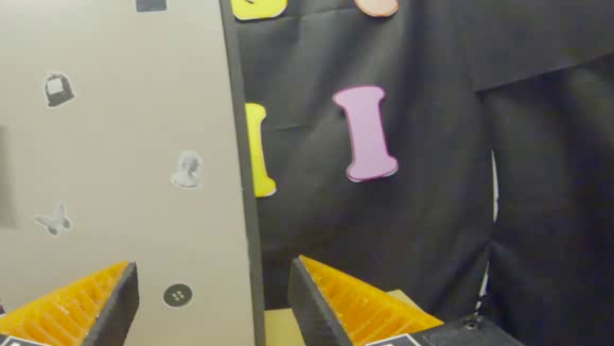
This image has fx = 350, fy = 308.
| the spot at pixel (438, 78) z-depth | 0.875 m |
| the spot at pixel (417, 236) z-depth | 0.890 m |
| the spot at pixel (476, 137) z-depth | 0.924 m |
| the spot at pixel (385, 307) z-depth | 0.097 m |
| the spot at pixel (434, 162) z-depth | 0.886 m |
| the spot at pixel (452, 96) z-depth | 0.891 m |
